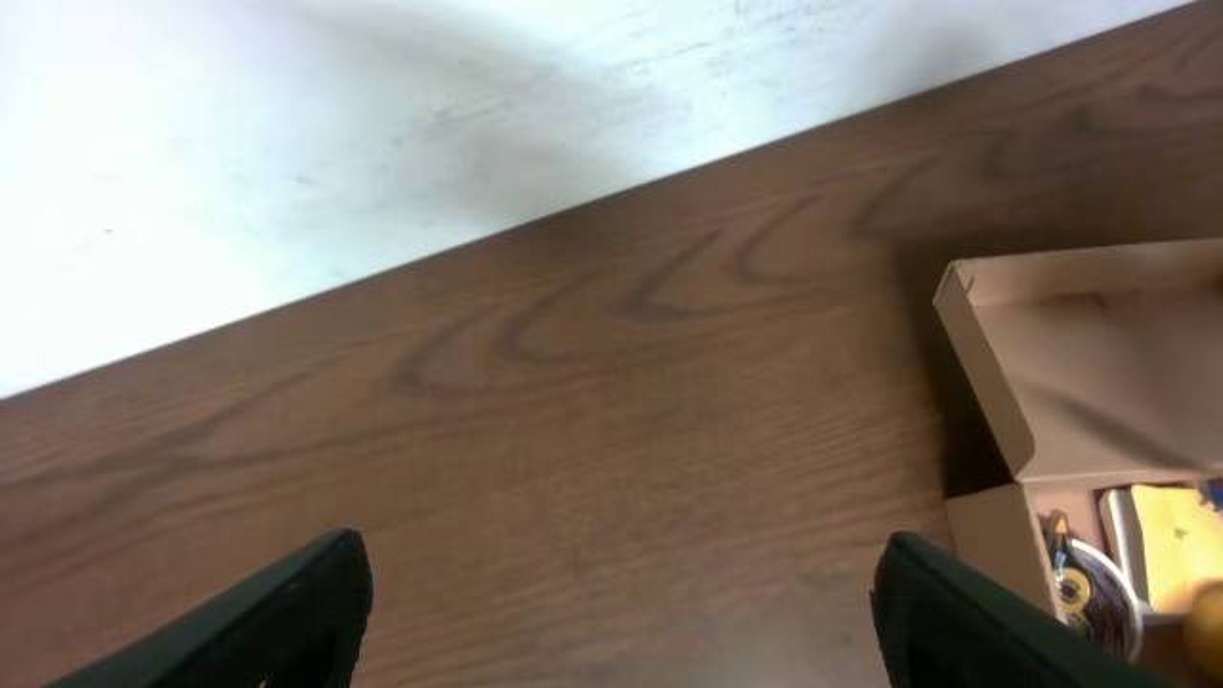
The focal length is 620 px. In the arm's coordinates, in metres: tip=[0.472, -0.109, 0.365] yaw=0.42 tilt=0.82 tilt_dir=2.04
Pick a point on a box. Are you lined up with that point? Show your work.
Box: at (1071, 364)
Going straight down, the gripper lands at: (637, 580)
Gap right in the image ≈ 0.295 m
Gap up in the image ≈ 0.140 m
Image right, in the arm's axes = (cos(yaw), sin(yaw)) = (cos(0.42), sin(0.42)) = (0.913, 0.408)
Image up, in the arm's axes = (-sin(yaw), cos(yaw)) = (-0.408, 0.913)
Move = gap right * image right + gap up * image up = 0.295 * (0.913, 0.408) + 0.140 * (-0.408, 0.913) = (0.212, 0.248) m
Target = tip + move = (0.472, -0.109) + (0.212, 0.248) = (0.684, 0.139) m
Distance to move = sqrt(0.212^2 + 0.248^2) = 0.326 m
Lined up (within 0.02 m)? 0.326 >= 0.02, so no
